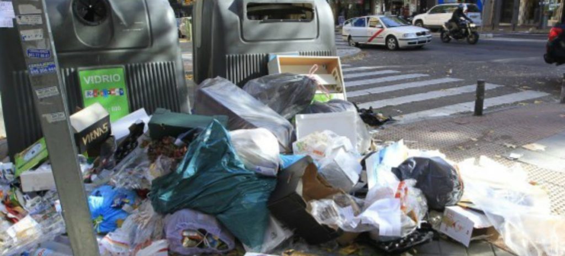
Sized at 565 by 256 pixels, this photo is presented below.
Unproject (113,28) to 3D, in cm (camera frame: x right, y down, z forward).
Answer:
(-140, -83, 372)

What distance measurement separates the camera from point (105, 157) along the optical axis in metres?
3.56

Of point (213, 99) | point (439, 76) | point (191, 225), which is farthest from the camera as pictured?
point (439, 76)

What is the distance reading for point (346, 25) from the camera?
17781 millimetres

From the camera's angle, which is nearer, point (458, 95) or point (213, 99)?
point (213, 99)

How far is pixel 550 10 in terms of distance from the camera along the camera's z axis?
2392 centimetres

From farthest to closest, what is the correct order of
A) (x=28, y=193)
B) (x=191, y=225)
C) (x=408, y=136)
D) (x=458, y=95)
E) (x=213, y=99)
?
(x=458, y=95), (x=408, y=136), (x=213, y=99), (x=28, y=193), (x=191, y=225)

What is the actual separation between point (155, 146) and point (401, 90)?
18.7ft

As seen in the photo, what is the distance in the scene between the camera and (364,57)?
14070mm

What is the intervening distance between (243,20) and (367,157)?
1969 mm

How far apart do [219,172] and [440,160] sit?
1.50 metres

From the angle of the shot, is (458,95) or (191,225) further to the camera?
(458,95)

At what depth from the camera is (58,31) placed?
138 inches

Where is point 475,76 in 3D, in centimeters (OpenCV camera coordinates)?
(409, -110, 948)

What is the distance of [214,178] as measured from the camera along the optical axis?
2686 mm

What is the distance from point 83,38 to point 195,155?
5.40 ft

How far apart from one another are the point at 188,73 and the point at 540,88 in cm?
716

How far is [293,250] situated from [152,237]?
2.82 feet

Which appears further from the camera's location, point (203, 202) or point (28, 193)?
point (28, 193)

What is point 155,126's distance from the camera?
318cm

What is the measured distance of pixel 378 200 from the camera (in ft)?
9.02

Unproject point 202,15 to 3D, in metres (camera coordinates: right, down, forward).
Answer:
(-0.81, -1.15, 4.56)

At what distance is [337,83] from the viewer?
4.89 m
